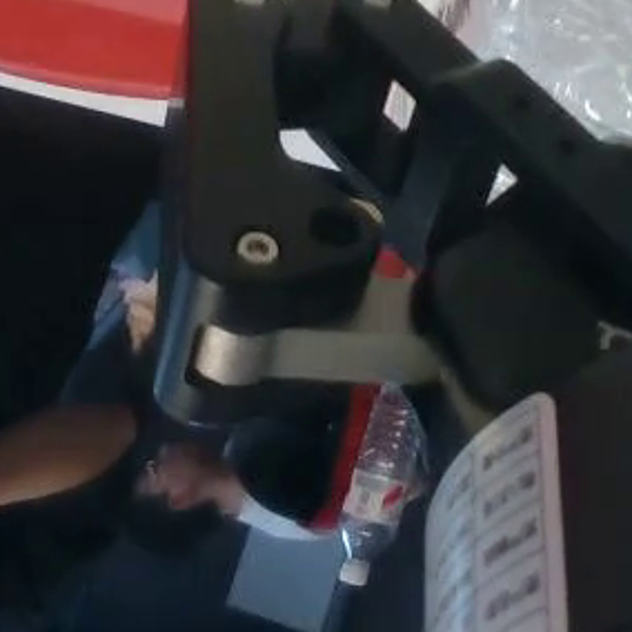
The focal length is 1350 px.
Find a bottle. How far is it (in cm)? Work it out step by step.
Position in the image: (392, 450)
Endpoints: (353, 480), (411, 497)
Apparent span = √((411 − 353)² + (497 − 480)²) = 60 px
True span ≈ 7.1 cm
Depth = focal length × true span / apparent span = 1350 × 7.1 / 60 = 159.8 cm
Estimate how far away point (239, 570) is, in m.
5.78
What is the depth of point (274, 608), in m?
5.73
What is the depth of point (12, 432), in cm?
141.9
